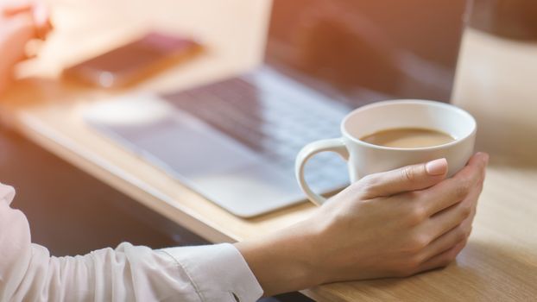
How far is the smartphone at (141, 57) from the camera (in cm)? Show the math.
Edges: (62, 75), (203, 46)
True span across the line of sight ≈ 13.7 cm
Span in pixels = sqrt((203 - 62)^2 + (75 - 46)^2) = 144 px
Focal length ≈ 1470 px
Depth = focal length * true span / span in pixels = 1470 * 13.7 / 144 = 139.9 cm
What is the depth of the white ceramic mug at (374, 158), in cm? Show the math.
Edges: (295, 165), (476, 126)
True span across the line of sight ≈ 13.4 cm
Span in pixels = sqrt((476 - 295)^2 + (165 - 126)^2) = 185 px
Depth = focal length * true span / span in pixels = 1470 * 13.4 / 185 = 106.5 cm
